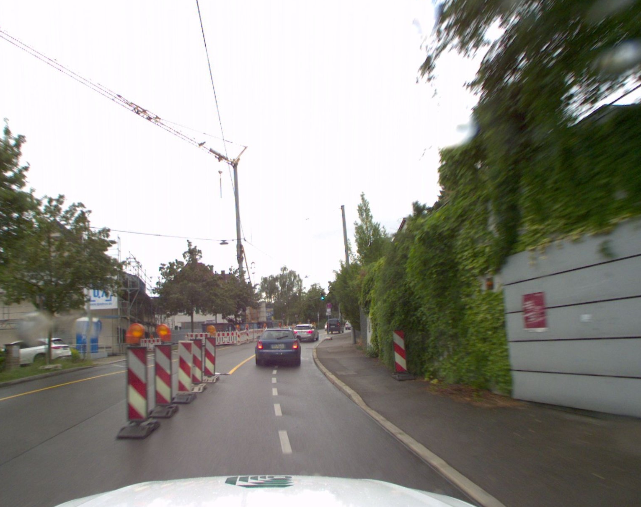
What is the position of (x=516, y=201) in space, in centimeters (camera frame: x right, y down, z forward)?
(306, -75, 742)

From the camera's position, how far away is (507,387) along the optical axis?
7.25 meters

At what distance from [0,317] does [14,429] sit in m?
28.6

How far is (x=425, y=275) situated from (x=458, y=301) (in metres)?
0.93

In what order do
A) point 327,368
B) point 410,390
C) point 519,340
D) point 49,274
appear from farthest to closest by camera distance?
point 49,274, point 327,368, point 410,390, point 519,340

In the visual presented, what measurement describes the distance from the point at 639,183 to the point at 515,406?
3380 mm

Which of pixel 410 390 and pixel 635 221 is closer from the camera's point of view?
pixel 635 221

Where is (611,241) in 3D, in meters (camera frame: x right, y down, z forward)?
(3.52, -0.07, 5.82)

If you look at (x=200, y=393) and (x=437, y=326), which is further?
(x=437, y=326)

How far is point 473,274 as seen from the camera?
841cm

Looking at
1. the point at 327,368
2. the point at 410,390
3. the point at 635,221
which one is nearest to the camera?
the point at 635,221

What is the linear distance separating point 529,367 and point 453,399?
1302 millimetres

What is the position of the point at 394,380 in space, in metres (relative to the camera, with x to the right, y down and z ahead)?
(1.74, 3.10, 10.07)

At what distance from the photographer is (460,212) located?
887 cm

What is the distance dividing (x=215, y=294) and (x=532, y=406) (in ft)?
96.5

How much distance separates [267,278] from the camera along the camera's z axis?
75574 mm

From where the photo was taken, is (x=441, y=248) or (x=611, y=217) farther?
(x=441, y=248)

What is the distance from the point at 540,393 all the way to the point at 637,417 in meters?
1.42

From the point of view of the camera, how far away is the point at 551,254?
6.66 metres

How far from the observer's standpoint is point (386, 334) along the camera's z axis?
1108 centimetres

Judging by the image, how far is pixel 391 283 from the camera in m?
11.2

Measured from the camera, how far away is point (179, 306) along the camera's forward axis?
1272 inches

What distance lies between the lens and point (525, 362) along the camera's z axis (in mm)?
6940
